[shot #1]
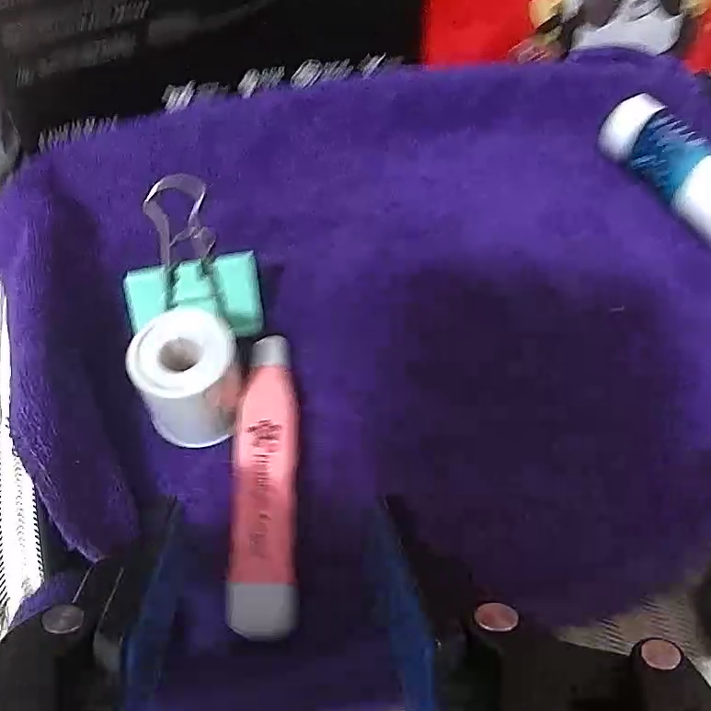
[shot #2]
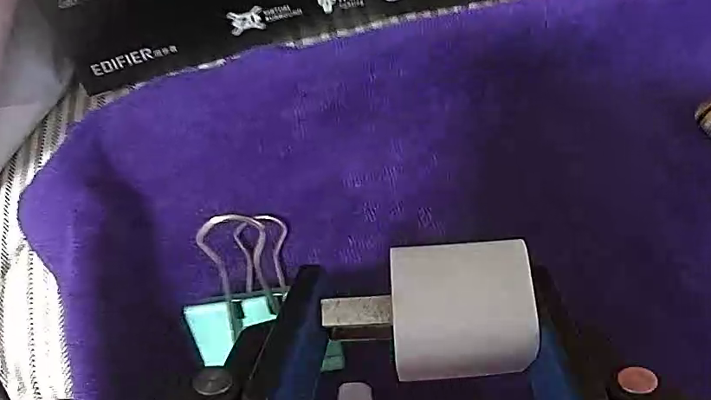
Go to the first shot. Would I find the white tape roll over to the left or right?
Left.
